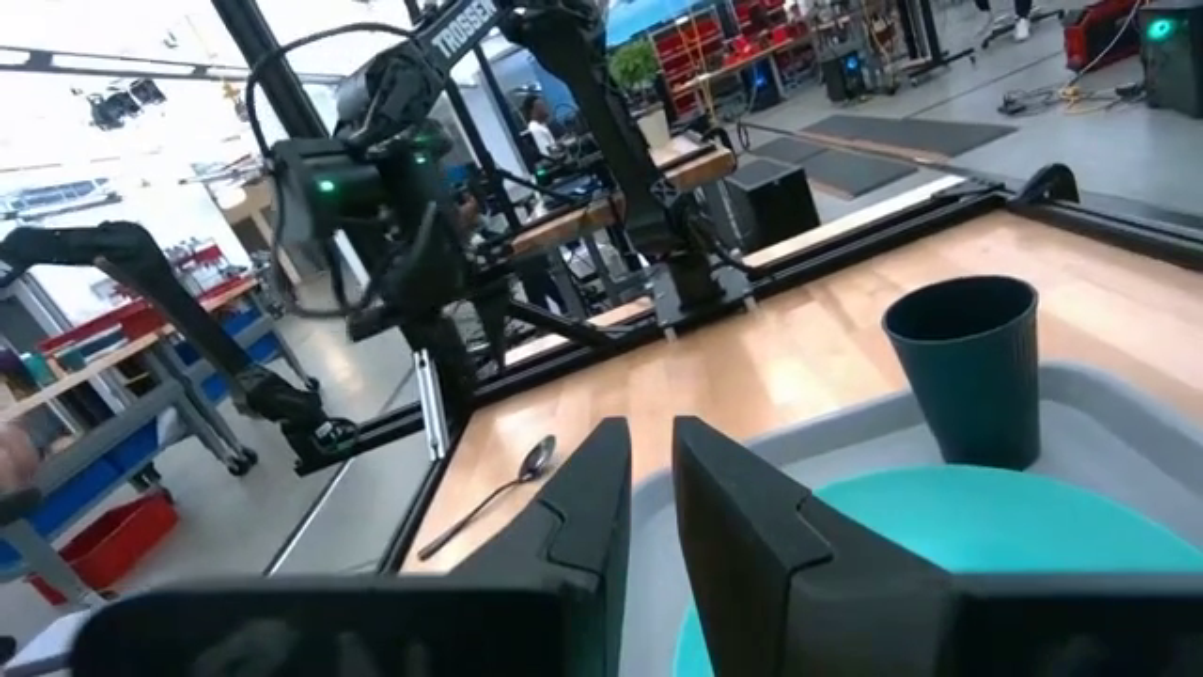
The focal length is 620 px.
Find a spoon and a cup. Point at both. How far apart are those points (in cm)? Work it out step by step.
Spoon: pixel (536, 461), depth ≈ 62.5 cm
Cup: pixel (967, 356), depth ≈ 33.5 cm
Gap across the image ≈ 28.9 cm
Depth gap = 62.5 - 33.5 = 29.0 cm
Total distance = √(gap across the image² + depth gap²) = √(28.9² + 29.0²) = 40.9 cm
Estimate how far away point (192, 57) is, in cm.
436.4
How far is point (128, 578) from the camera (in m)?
2.55
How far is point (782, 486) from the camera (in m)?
0.08
